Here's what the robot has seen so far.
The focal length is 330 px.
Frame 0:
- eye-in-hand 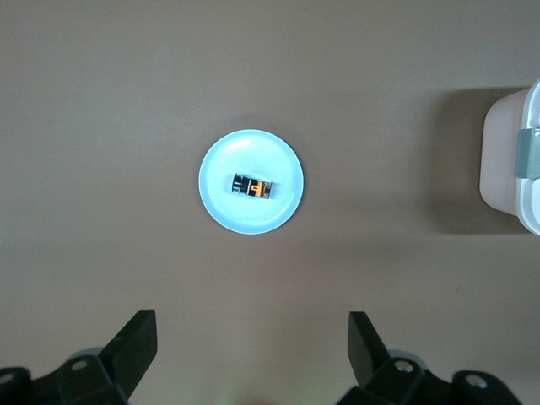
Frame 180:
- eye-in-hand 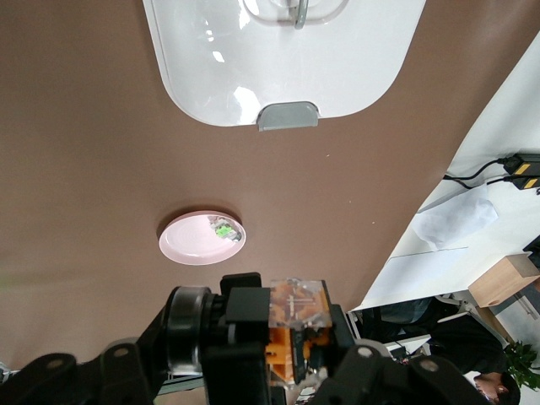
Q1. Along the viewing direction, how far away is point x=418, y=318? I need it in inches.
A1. Roughly 79.7 inches.

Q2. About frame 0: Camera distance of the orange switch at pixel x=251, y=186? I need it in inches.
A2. Roughly 22.1 inches.

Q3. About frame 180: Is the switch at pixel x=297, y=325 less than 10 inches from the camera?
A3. Yes.

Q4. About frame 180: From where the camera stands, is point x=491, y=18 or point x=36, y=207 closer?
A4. Point x=491, y=18.

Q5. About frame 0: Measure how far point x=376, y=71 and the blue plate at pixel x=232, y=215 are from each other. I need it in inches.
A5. Roughly 14.1 inches.

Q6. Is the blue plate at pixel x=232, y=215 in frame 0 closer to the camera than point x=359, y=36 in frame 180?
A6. No.

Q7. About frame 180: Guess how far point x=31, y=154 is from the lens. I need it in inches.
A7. Roughly 18.6 inches.

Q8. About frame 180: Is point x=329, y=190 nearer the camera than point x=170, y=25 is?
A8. No.

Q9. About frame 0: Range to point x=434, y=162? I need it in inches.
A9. Roughly 22.9 inches.

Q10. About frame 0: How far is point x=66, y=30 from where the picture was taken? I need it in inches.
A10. Roughly 22.4 inches.

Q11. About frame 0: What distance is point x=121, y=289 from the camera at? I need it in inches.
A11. Roughly 25.2 inches.

